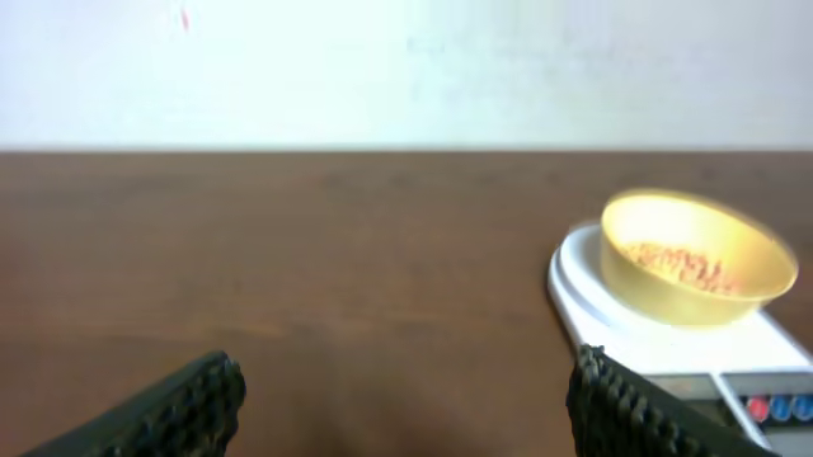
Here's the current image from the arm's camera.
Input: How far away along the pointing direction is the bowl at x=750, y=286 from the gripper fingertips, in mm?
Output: Close to 171 millimeters.
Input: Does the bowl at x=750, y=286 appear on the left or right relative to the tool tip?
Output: Right.
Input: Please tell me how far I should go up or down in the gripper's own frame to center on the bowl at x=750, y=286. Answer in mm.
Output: It's 90 millimeters down.
